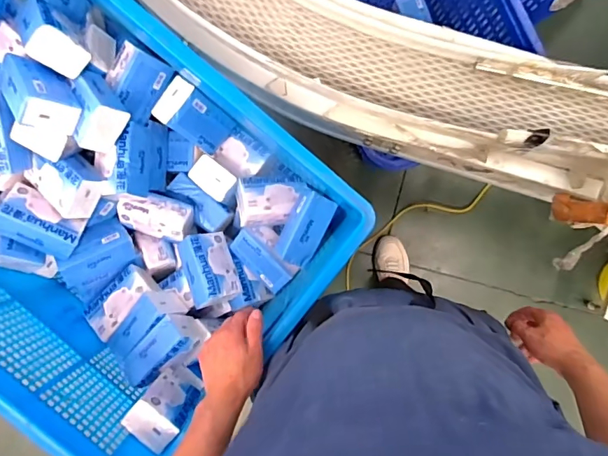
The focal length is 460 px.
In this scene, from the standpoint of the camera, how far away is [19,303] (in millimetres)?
823

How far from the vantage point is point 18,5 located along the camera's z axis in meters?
0.844

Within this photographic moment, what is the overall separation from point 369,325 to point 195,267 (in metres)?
0.500

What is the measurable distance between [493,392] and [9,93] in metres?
0.813

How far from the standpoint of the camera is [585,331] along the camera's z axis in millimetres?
1472

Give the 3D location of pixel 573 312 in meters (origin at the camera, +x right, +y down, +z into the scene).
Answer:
(0.853, 0.269, 1.451)

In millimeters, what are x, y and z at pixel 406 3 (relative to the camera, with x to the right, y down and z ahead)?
(302, -665, 1360)

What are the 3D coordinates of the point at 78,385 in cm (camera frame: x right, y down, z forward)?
(-37.5, 26.3, 76.5)

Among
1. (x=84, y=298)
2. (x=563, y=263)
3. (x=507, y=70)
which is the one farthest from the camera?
(x=84, y=298)

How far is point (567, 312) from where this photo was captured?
1.447m

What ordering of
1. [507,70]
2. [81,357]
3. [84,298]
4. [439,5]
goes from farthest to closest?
[439,5]
[84,298]
[81,357]
[507,70]

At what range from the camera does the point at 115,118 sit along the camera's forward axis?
0.777 meters

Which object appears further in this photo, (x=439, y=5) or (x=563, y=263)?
(x=439, y=5)

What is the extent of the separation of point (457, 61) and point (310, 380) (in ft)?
1.656

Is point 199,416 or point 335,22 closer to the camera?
point 199,416

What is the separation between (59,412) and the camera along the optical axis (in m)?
0.688

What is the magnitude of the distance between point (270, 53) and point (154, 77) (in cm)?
28.6

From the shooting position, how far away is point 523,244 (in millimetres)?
1480

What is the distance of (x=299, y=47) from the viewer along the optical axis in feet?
2.278

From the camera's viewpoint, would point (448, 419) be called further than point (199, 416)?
No

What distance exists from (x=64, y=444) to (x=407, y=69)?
2.436ft

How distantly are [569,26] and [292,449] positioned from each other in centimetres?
161.6

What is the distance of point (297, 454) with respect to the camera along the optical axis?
1.091 feet
